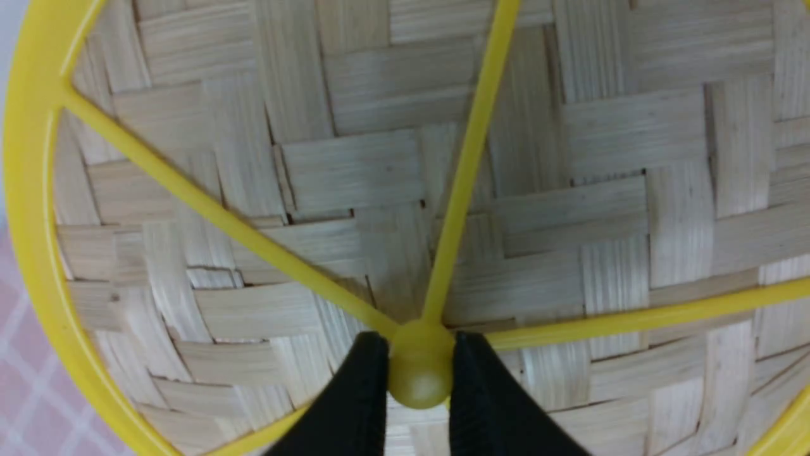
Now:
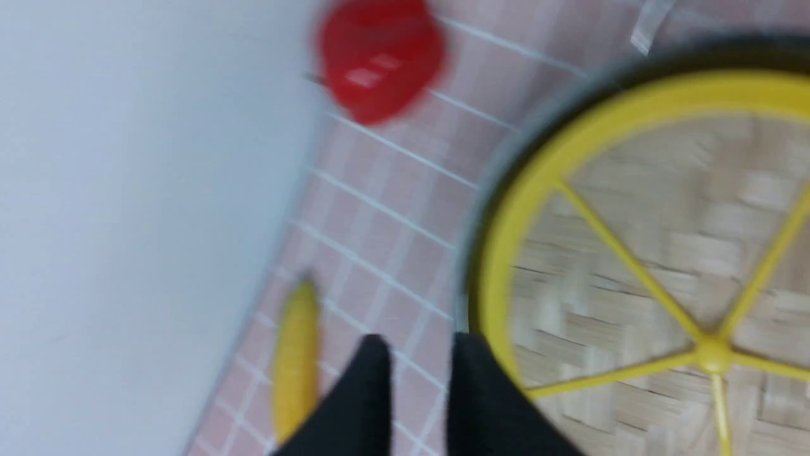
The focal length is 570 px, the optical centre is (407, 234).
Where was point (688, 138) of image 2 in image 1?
out of view
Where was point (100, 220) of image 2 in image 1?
out of view
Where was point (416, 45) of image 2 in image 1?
out of view
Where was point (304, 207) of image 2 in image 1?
out of view
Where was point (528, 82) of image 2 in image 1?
out of view
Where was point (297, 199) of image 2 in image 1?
out of view
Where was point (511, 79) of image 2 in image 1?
out of view
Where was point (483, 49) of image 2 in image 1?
out of view
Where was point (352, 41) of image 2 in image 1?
out of view
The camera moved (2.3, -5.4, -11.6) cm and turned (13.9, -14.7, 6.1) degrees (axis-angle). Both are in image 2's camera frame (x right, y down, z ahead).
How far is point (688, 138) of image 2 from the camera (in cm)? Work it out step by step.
Match in image 1: out of view, so can't triangulate
Depth by eye ≈ 28.7 cm
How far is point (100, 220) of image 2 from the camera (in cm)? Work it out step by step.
Match in image 1: out of view, so can't triangulate
Depth by eye ≈ 31.2 cm
